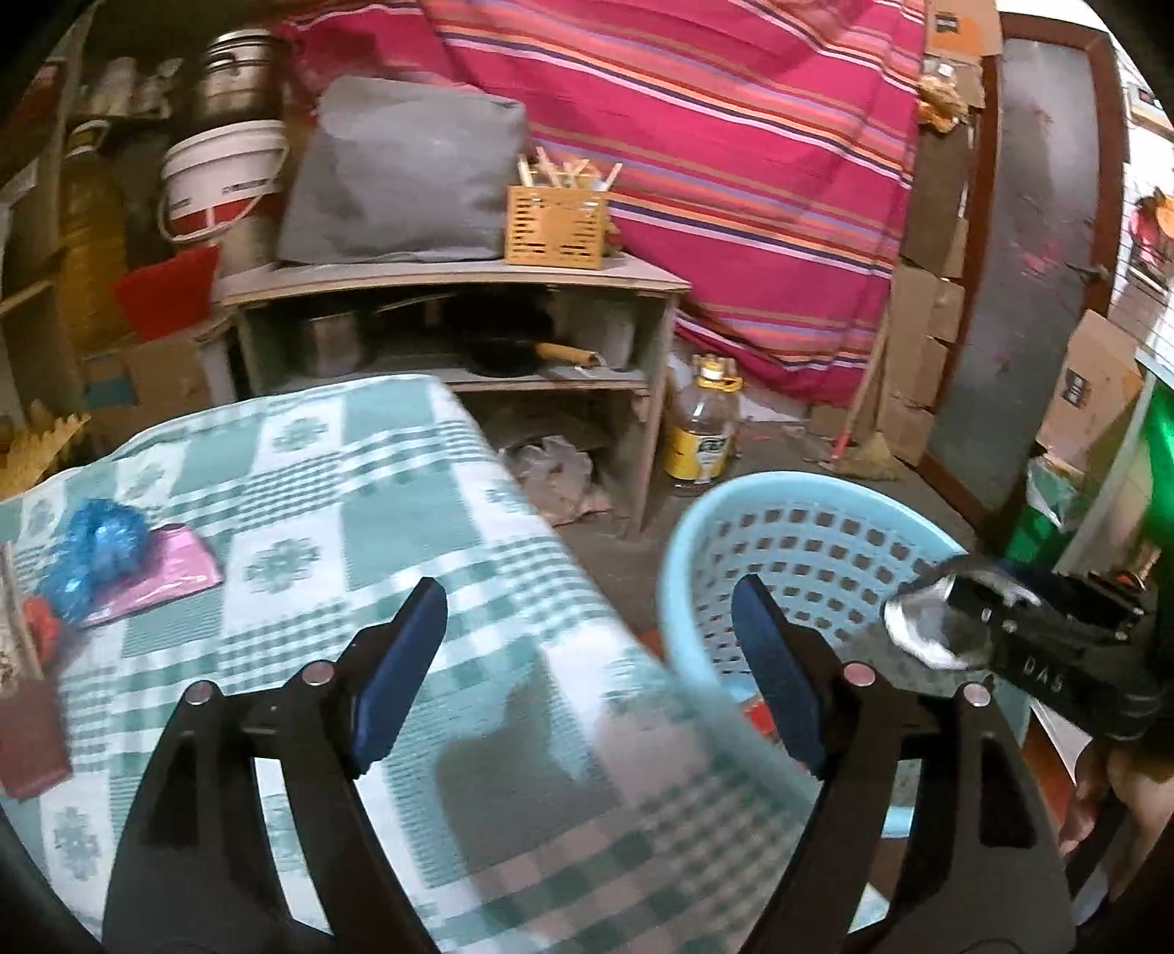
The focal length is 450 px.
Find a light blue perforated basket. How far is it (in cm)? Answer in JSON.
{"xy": [829, 544], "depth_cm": 31.2}
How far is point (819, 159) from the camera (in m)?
0.900
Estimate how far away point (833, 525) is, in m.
0.305
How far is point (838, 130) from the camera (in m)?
0.848
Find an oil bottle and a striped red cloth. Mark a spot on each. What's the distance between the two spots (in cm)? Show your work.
Oil bottle: pixel (703, 422), depth ≈ 106.0 cm
Striped red cloth: pixel (760, 127), depth ≈ 84.2 cm
Offset across the image ≈ 76.6 cm
Depth offset = 106.0 − 84.2 = 21.8 cm
Distance = √(offset across the image² + depth offset²) = √(76.6² + 21.8²) = 79.6 cm
